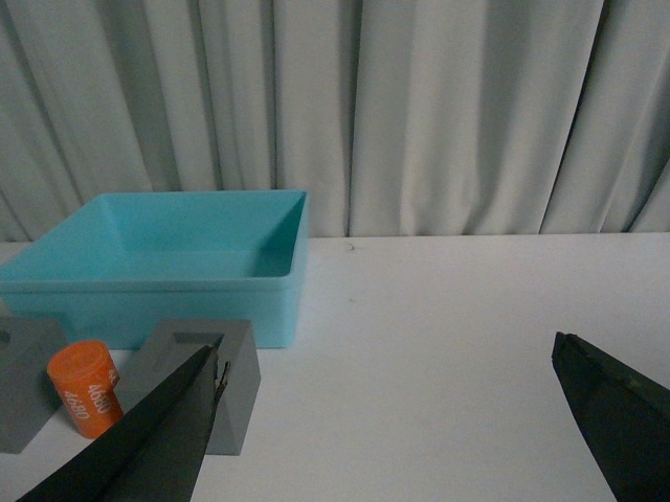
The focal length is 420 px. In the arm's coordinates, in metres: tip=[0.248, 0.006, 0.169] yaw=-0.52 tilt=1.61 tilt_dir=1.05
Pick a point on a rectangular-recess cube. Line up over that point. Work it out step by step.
Rectangular-recess cube: pixel (240, 382)
Spot straight below the gripper: below the image
Offset right in the image ≈ -0.095 m
Offset up in the image ≈ 0.191 m
Image right, in the arm's axes = (cos(yaw), sin(yaw)) = (cos(-0.52), sin(-0.52)) = (0.868, -0.497)
Image up, in the arm's axes = (-sin(yaw), cos(yaw)) = (0.497, 0.868)
Move = offset right × image right + offset up × image up = -0.095 × (0.868, -0.497) + 0.191 × (0.497, 0.868) = (0.012, 0.213) m
New position = tip + move = (0.248, 0.006) + (0.012, 0.213) = (0.260, 0.219) m
Distance to move = √(0.012² + 0.213²) = 0.213 m
Lined up to begin with (within 0.02 m)? 0.213 ≥ 0.02, so no
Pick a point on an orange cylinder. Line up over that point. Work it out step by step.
Orange cylinder: pixel (87, 386)
Spot straight below the gripper: below the image
Offset right in the image ≈ -0.219 m
Offset up in the image ≈ 0.177 m
Image right, in the arm's axes = (cos(yaw), sin(yaw)) = (cos(-0.52), sin(-0.52)) = (0.868, -0.497)
Image up, in the arm's axes = (-sin(yaw), cos(yaw)) = (0.497, 0.868)
Move = offset right × image right + offset up × image up = -0.219 × (0.868, -0.497) + 0.177 × (0.497, 0.868) = (-0.102, 0.262) m
New position = tip + move = (0.248, 0.006) + (-0.102, 0.262) = (0.146, 0.268) m
Distance to move = √((-0.102)² + 0.262²) = 0.281 m
Lined up to begin with (within 0.02 m)? 0.281 ≥ 0.02, so no
